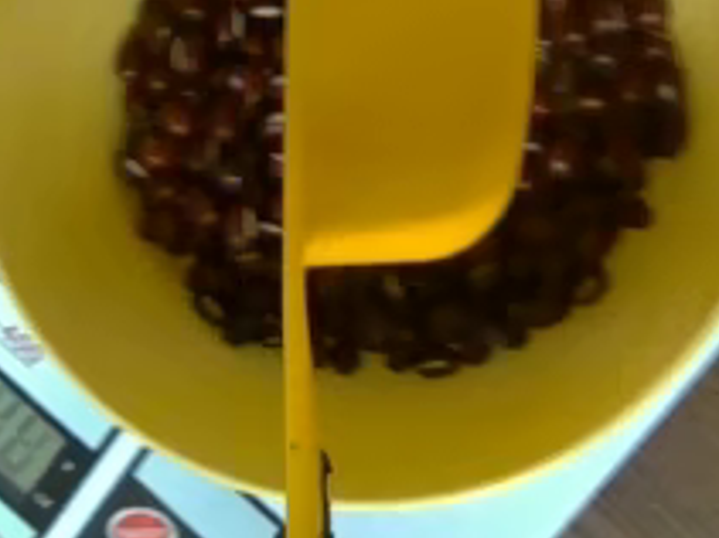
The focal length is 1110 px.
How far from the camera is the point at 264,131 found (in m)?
0.189

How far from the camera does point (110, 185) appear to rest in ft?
0.629

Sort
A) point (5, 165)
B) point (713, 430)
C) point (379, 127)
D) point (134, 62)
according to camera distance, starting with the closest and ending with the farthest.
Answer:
1. point (379, 127)
2. point (5, 165)
3. point (134, 62)
4. point (713, 430)

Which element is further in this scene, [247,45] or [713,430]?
[713,430]

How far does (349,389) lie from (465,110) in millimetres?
64

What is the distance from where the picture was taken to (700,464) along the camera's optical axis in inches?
8.95

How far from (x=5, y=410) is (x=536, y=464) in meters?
0.130

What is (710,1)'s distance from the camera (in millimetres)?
162

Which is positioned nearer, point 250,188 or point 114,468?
point 250,188

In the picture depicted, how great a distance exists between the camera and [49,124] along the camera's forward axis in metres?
0.180

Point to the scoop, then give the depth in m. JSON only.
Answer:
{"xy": [407, 39], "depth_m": 0.139}

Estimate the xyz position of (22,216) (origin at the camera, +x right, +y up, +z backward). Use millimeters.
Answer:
(-53, 8, -172)

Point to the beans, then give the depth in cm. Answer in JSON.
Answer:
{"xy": [621, 76], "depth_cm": 17.8}

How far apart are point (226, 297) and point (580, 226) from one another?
6.1 cm

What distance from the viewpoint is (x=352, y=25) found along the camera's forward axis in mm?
138

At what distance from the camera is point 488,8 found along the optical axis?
141 mm

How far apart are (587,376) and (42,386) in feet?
0.399

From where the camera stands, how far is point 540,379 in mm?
174

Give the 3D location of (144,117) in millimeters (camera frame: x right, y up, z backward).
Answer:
(-38, 27, -194)
